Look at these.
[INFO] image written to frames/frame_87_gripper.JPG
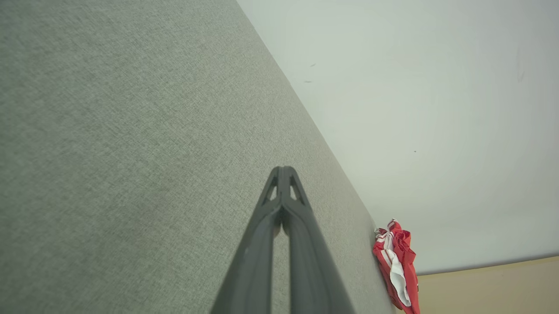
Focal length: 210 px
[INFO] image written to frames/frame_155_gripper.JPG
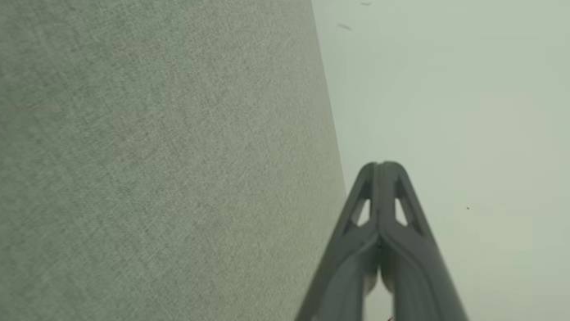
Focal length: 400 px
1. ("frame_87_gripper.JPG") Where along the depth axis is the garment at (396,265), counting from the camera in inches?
19.2in.
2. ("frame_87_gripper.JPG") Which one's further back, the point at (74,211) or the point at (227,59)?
The point at (227,59).
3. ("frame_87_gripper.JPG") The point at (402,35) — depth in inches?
18.6in.
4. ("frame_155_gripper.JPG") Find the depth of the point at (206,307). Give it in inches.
9.5in.
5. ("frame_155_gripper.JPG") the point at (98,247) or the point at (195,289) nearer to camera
The point at (98,247).
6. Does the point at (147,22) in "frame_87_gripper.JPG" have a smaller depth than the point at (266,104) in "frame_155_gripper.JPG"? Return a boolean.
True
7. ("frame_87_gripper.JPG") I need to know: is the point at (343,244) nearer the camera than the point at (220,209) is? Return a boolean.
False
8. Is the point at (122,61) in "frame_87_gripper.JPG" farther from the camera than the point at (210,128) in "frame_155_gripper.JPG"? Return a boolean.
False
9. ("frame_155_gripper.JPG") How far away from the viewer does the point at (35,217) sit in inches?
6.1in.
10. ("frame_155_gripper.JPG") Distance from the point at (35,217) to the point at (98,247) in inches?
1.2in.
